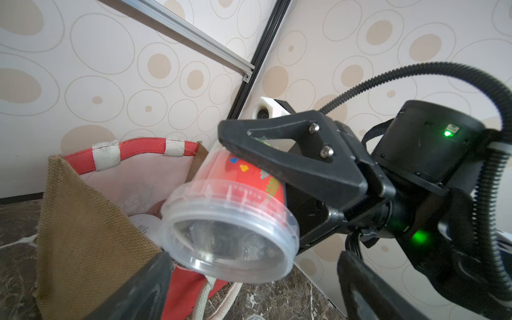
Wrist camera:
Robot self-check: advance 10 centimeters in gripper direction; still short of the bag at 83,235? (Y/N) N
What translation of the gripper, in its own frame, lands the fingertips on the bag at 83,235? 18.9 centimeters to the left, then 7.2 centimeters down, then 7.9 centimeters forward
